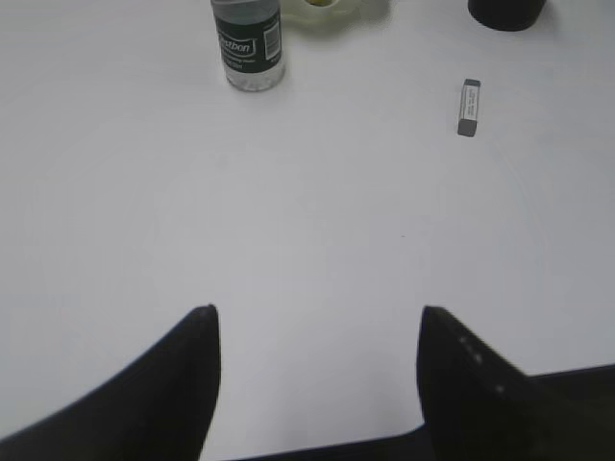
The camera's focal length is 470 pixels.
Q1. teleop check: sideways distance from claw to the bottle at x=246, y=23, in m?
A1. Left: 0.056 meters

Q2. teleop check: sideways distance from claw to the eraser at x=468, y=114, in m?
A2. Right: 0.143 meters

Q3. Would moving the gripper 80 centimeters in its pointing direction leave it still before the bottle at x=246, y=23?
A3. No

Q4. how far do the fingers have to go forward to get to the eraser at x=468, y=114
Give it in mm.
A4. ~342 millimeters

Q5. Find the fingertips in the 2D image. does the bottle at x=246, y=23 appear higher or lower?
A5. Higher

